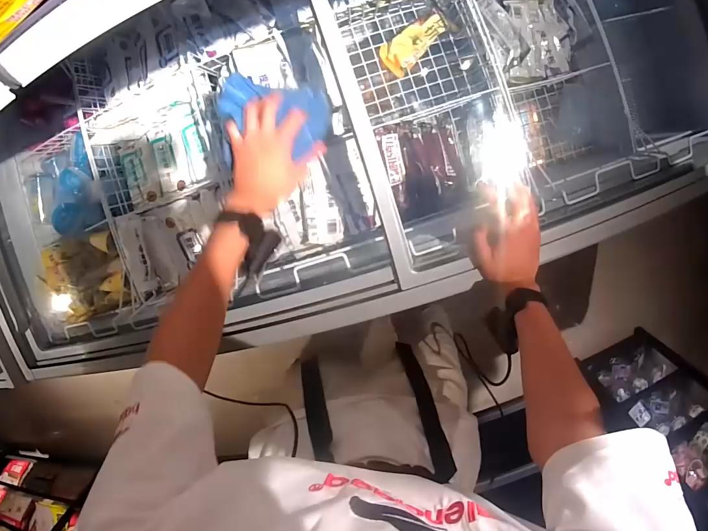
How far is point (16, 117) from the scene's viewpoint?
2.306 ft

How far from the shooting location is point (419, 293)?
1.963ft

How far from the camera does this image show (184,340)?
354 millimetres

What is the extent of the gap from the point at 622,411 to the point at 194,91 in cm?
166.2

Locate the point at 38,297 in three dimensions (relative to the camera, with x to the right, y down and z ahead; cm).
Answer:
(-73.9, 10.4, 73.1)

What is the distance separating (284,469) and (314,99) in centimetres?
45.9

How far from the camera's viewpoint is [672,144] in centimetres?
62.5

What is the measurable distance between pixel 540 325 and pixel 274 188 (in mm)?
378

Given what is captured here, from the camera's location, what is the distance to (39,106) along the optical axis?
2.471 feet

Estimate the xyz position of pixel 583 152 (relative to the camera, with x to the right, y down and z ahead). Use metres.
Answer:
(0.588, -0.265, 0.867)

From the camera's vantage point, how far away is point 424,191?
811mm

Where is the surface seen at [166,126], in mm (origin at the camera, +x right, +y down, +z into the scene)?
(-409, -291, 762)

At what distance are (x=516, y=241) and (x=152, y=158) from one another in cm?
77.5

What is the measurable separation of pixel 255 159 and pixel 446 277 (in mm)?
320

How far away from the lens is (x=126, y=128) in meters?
0.703

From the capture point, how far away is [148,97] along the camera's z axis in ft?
2.305

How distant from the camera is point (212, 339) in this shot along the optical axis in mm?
399

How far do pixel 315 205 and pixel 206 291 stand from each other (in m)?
0.377
